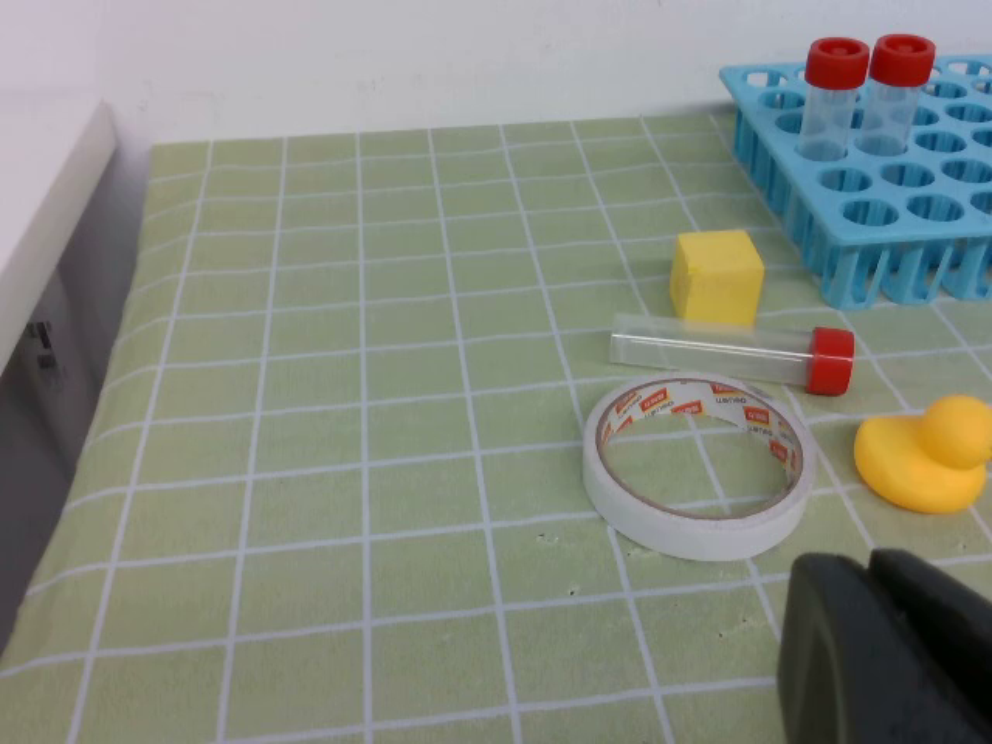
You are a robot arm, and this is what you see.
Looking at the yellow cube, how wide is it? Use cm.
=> 4.7 centimetres.
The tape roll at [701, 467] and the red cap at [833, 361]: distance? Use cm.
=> 8.1 centimetres.
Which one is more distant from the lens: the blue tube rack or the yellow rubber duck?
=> The blue tube rack.
